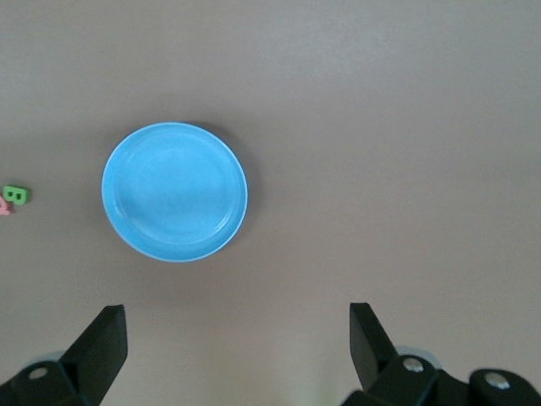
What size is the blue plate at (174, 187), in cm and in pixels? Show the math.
Actual size ≈ 19.7 cm
Opposite edges: (102, 192), (247, 192)
Size in pixels = 247 - 102 = 145 px
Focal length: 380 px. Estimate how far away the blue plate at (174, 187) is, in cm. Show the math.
Distance = focal length · actual size / size in pixels = 380 · 19.7 / 145 = 51.6 cm
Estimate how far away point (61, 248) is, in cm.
56.0
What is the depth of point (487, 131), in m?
0.519
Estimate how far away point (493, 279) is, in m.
0.571
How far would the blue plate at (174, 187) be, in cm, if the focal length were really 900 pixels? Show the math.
Distance = focal length · actual size / size in pixels = 900 · 19.7 / 145 = 122.3 cm
